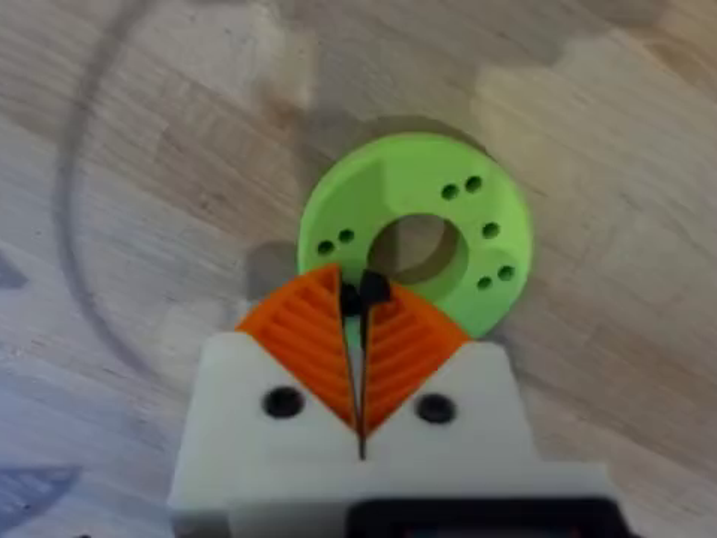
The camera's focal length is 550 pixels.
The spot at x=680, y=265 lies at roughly 23.3 cm from the camera.
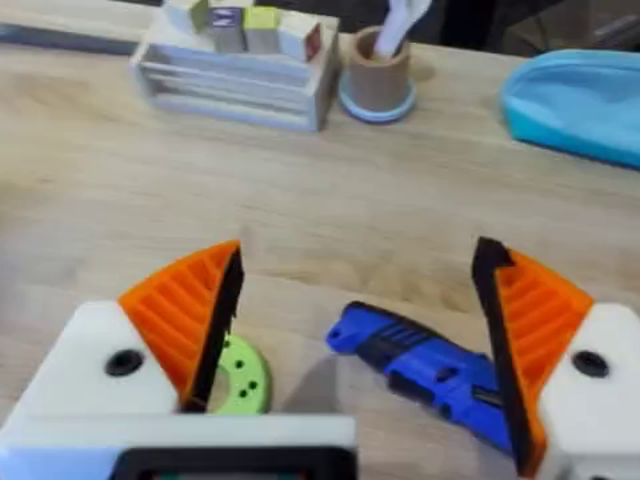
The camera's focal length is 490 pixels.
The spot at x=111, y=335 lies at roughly 14.8 cm from the camera.
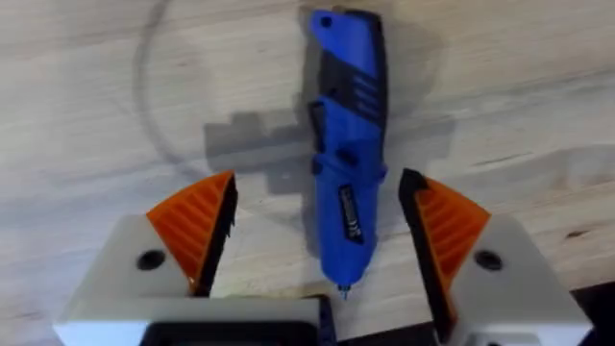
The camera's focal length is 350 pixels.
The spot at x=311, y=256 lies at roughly 31.1 cm from the camera.
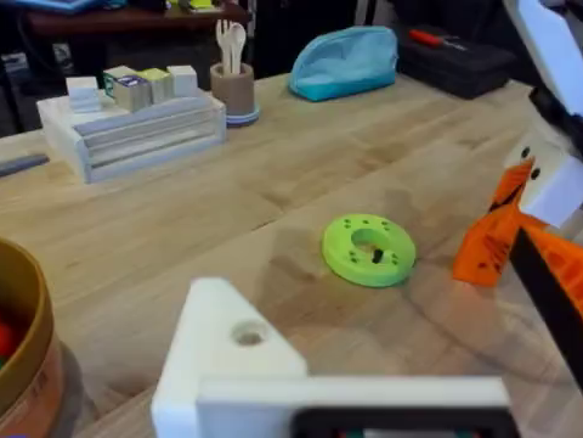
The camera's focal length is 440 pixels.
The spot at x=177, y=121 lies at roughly 54.2 cm from the camera.
